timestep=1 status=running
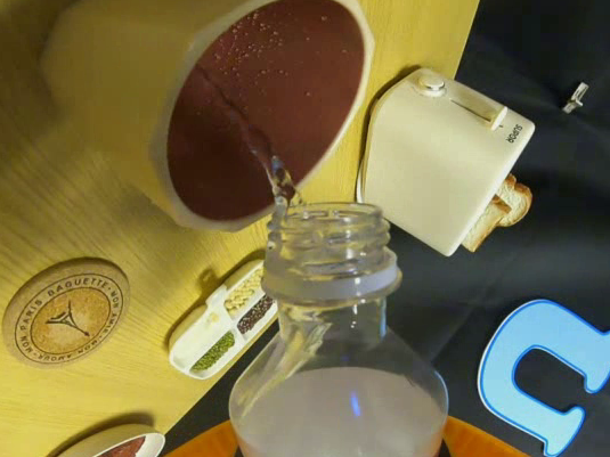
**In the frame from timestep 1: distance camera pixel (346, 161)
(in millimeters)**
424 millimeters.

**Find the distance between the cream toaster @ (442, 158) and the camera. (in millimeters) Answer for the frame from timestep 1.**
340 millimeters.

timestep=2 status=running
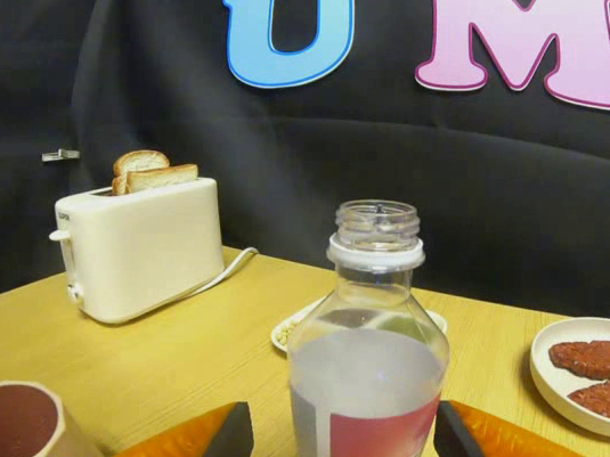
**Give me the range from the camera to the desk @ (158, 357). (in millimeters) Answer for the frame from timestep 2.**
331 millimeters.

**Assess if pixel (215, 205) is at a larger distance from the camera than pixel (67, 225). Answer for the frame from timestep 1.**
No.

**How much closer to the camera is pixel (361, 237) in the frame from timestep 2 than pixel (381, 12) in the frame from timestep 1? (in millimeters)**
166 millimeters.

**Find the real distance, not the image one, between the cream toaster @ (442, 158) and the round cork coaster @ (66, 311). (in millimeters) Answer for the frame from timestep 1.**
343 millimeters.

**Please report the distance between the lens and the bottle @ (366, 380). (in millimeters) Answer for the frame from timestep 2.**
98 millimeters.

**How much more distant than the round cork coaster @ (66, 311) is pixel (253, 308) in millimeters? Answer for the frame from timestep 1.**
187 millimeters.

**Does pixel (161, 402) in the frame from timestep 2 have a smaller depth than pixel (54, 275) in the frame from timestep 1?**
No.

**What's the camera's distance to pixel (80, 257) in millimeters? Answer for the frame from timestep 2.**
375 millimeters.

